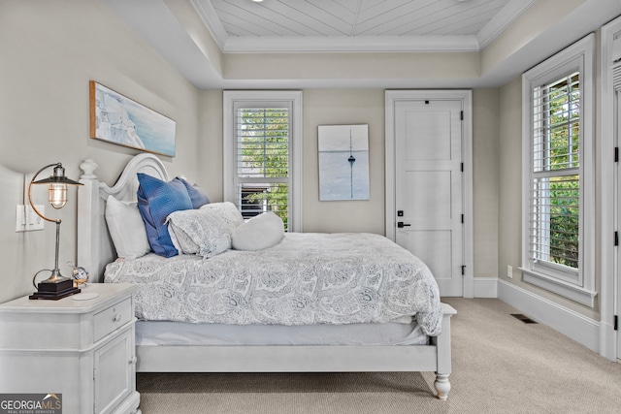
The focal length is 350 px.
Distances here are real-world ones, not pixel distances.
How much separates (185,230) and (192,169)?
6.30ft

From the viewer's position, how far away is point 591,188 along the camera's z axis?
2721mm

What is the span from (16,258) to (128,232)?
588 mm

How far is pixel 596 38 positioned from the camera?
267 centimetres

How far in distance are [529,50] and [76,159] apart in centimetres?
362

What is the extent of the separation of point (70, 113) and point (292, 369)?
1.92m

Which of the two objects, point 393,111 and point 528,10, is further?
point 393,111

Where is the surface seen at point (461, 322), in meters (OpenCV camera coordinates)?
(1.40, 1.07, 3.27)

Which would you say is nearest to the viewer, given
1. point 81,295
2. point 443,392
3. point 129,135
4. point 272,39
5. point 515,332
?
point 81,295

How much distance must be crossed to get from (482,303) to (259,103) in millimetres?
3380

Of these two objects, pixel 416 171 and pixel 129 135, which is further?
pixel 416 171

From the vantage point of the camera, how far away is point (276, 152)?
414cm

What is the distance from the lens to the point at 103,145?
2303 millimetres

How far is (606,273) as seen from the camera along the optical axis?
258 cm

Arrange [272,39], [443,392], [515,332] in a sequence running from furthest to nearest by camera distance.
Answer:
1. [272,39]
2. [515,332]
3. [443,392]

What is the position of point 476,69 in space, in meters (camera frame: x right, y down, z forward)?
(1.78, -1.47, 3.77)

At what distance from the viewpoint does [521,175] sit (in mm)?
3643

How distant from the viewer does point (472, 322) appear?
327 cm

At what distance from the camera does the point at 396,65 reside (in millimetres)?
3770

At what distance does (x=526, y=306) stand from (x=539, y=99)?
2.03 meters

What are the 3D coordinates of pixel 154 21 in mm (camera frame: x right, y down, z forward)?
(-1121, -1334, 2539)

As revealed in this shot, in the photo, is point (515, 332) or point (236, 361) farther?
point (515, 332)

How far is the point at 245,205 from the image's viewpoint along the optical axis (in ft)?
13.7
